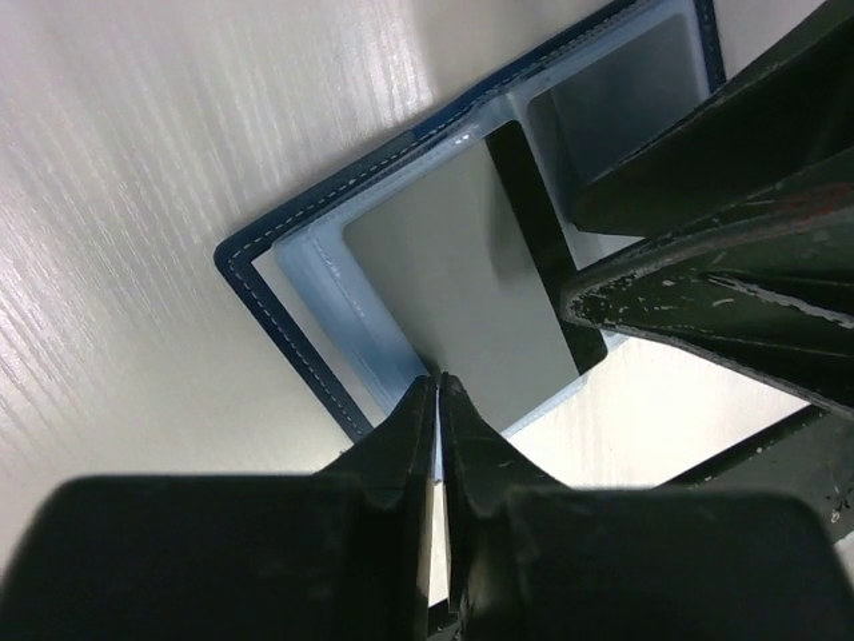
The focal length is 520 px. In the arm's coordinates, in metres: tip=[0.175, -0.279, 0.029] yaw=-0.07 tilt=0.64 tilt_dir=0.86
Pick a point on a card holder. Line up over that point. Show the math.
Card holder: at (422, 261)
Going straight down, the gripper lands at: (416, 365)
Offset right in the picture ≈ -0.002 m
Offset up in the picture ≈ 0.036 m
Picture right, in the arm's axes = (cos(yaw), sin(yaw)) = (cos(-0.07), sin(-0.07)) = (0.998, -0.070)
Picture up, in the arm's axes = (-sin(yaw), cos(yaw)) = (0.070, 0.998)
Move = offset right × picture right + offset up × picture up = -0.002 × (0.998, -0.070) + 0.036 × (0.070, 0.998) = (0.001, 0.036) m
Target = tip + move = (0.175, -0.279) + (0.001, 0.036) = (0.176, -0.243) m
Distance to move = √(0.001² + 0.036²) = 0.036 m
Lined up before the move (within 0.02 m)? 0.036 ≥ 0.02, so no
